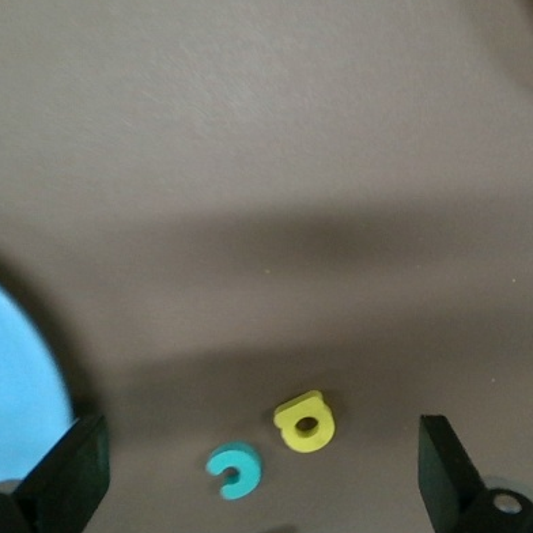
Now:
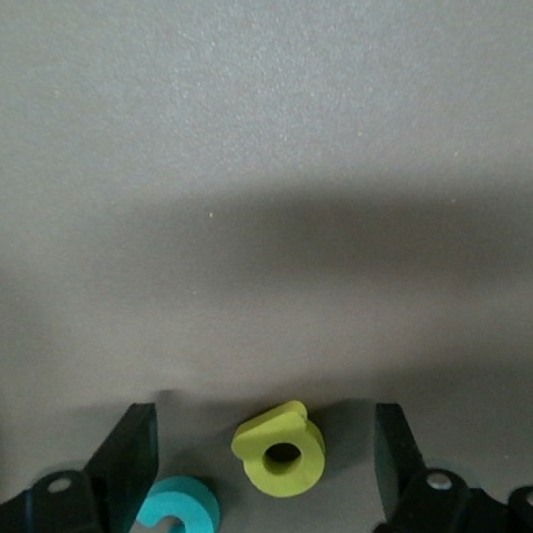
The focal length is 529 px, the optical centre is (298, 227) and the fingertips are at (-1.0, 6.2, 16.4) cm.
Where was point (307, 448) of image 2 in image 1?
[324, 419]
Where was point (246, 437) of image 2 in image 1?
[283, 414]
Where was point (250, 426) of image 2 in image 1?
[286, 407]
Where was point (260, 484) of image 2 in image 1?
[291, 444]
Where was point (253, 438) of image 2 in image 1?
[288, 414]
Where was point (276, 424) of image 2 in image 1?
[303, 405]
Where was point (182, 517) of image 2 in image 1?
[239, 467]
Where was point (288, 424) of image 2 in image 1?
[311, 405]
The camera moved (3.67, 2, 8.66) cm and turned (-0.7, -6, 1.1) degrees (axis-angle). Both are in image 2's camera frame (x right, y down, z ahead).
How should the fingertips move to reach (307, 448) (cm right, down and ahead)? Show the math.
In image 1: (324, 419)
Lens distortion: small
Without the rotation = (324, 419) rotated by (0.7, 6, -1.1) degrees = (383, 413)
Parallax in x = 383 - 307 = 76 px
Pixels from centre = 383 - 298 = 85 px
Depth = (focal length × move right - pixels from centre × move ahead) / parallax = (529 × 3.67 - 85 × 8.66) / 76 = (1941.43 - 736.1) / 76 = 1205.33 / 76 = 15.9 cm
Right of the camera = (x - centre x) × depth / focal length = (307 - 298) × 15.9 / 529 = 0.3 cm
Down from the camera = (y - centre y) × depth / focal length = (448 - 227) × 15.9 / 529 = 6.6 cm
Offset = (right, down, depth) - fingertips = (0.3, 6.6, 15.9) - (-1.0, 6.2, 16.4) = (1.3, 0.4, -0.5) cm
Between the fingers? yes
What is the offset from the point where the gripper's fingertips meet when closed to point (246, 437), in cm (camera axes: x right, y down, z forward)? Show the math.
In image 1: (283, 414)
Lens distortion: small
Without the rotation = (283, 414) rotated by (0.7, 6, -1.1) degrees = (342, 407)
Parallax in x = 342 - 246 = 96 px
Pixels from centre = 342 - 298 = 44 px
Depth = (focal length × move right - pixels from centre × move ahead) / parallax = (529 × 3.67 - 44 × 8.66) / 96 = (1941.43 - 381.04) / 96 = 1560.39 / 96 = 16.3 cm
Right of the camera = (x - centre x) × depth / focal length = (246 - 298) × 16.3 / 529 = -1.6 cm
Down from the camera = (y - centre y) × depth / focal length = (437 - 227) × 16.3 / 529 = 6.5 cm
Offset = (right, down, depth) - fingertips = (-1.6, 6.5, 16.3) - (-1.0, 6.2, 16.4) = (-0.6, 0.3, -0.1) cm
Between the fingers? yes
